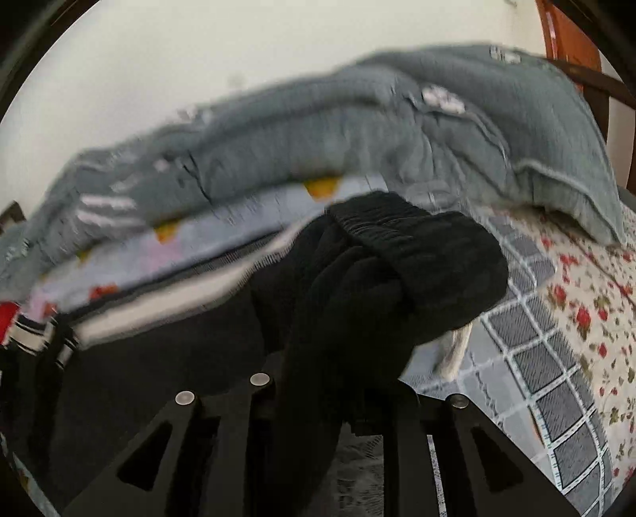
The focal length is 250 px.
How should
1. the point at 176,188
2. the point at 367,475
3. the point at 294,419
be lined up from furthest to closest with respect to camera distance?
the point at 176,188
the point at 367,475
the point at 294,419

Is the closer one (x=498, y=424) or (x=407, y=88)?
(x=498, y=424)

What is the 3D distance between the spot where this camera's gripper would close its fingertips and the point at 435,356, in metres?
0.074

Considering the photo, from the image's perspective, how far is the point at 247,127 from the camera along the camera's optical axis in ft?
0.842

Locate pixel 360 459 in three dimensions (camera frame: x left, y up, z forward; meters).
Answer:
(-0.019, -0.097, 0.098)

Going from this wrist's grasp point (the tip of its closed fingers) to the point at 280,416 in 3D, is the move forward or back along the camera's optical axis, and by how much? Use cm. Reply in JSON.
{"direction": "back", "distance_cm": 6.2}

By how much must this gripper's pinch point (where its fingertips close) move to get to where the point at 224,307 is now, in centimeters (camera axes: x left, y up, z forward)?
(8.0, 0.7, 5.7)

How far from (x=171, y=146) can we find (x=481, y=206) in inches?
16.96

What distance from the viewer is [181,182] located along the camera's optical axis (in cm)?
27.5

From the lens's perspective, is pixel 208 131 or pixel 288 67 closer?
pixel 208 131

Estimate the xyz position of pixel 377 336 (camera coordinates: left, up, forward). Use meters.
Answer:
(-0.017, -0.021, 0.076)

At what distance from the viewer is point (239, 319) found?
0.573 feet

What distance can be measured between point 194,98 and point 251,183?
42.1 cm

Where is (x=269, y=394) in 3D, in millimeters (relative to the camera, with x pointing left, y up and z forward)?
(18, -42, 75)

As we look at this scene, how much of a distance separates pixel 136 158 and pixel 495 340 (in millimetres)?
498

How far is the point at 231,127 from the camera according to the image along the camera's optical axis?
25.5 cm

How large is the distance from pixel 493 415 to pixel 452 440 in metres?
0.088

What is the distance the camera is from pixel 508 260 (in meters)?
0.185

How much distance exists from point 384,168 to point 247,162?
0.587 feet

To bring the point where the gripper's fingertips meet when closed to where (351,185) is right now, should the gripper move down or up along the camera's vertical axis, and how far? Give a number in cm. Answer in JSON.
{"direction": "up", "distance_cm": 14.7}

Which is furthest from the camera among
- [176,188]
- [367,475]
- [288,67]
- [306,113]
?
[288,67]

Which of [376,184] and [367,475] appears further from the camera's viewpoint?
[376,184]

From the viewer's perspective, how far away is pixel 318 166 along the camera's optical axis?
0.298 meters

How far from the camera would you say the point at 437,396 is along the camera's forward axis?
0.121 m

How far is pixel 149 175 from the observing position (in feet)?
0.892

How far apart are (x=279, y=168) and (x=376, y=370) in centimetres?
27.9

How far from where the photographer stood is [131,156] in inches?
11.15
